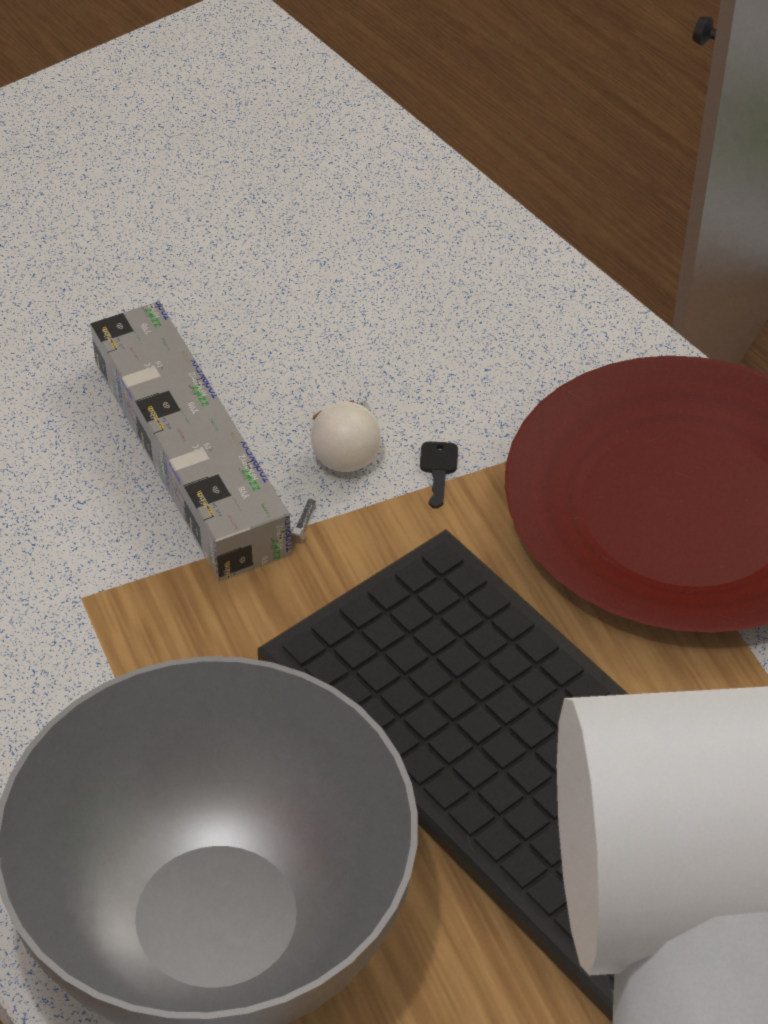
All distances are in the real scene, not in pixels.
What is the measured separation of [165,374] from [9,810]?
1.069ft

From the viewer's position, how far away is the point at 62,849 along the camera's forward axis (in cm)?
99.0

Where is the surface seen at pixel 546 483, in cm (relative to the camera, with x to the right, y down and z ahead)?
(9.1, -1.6, 117.0)

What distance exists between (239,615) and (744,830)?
562 millimetres

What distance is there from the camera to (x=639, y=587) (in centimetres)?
112.5

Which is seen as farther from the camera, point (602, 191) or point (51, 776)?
point (602, 191)

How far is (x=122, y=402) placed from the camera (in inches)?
47.74

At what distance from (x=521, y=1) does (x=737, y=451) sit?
1.888 metres

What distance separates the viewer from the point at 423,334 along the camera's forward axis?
126.5 centimetres

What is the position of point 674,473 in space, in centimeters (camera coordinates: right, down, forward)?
(16.5, -2.2, 118.6)

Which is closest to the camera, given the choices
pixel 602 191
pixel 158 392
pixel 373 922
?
pixel 373 922

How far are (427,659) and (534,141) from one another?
176.8 cm

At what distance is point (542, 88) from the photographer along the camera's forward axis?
2826mm

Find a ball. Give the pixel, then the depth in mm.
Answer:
[345, 436], 1162 mm

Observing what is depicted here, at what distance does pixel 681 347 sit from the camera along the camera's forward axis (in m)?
1.259

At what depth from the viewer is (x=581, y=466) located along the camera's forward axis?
1186 mm

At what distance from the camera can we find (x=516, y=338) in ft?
4.145

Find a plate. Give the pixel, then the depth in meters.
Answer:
[651,491], 1.177 meters

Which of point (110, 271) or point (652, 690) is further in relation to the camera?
point (110, 271)
